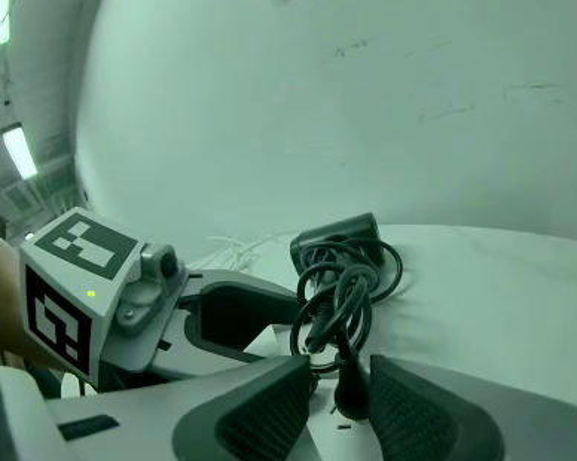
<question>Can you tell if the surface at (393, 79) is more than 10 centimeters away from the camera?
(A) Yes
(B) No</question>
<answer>(A) Yes</answer>
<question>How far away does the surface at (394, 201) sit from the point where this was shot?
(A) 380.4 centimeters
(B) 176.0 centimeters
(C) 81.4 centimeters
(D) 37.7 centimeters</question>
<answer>(D) 37.7 centimeters</answer>
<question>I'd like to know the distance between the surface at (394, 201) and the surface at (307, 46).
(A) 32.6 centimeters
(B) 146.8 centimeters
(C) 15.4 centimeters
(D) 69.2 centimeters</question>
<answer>(A) 32.6 centimeters</answer>
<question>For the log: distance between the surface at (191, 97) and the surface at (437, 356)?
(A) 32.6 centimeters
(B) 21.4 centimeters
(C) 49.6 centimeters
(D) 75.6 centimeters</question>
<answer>(D) 75.6 centimeters</answer>
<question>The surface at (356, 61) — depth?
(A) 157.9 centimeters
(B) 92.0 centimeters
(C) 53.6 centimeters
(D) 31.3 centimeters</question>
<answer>(D) 31.3 centimeters</answer>
